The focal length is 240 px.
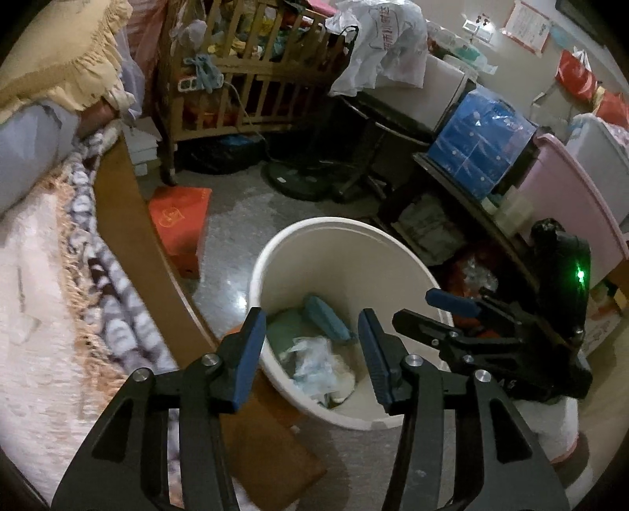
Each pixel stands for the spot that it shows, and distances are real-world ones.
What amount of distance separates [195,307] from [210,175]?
0.976m

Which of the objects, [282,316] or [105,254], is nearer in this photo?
[105,254]

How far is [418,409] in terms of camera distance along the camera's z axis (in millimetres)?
54

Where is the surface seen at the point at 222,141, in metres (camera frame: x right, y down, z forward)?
(-0.382, -0.501, 0.914)

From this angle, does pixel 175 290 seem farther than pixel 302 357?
No

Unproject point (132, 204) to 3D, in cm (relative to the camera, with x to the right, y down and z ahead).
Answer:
(-22.3, -6.6, 23.7)

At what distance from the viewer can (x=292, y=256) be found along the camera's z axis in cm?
31.3

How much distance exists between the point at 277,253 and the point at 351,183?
100.1 cm

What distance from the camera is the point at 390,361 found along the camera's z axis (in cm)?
7.9

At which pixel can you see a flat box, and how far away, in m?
(179, 220), 0.662 m

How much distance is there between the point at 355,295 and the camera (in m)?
0.429

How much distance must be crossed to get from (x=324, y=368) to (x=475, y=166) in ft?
2.562

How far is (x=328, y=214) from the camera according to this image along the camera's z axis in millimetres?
1089

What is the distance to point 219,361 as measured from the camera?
76 mm

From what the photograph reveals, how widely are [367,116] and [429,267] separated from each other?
66.2 cm

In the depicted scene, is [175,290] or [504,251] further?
[504,251]

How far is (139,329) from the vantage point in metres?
0.149

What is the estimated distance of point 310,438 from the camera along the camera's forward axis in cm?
50.8
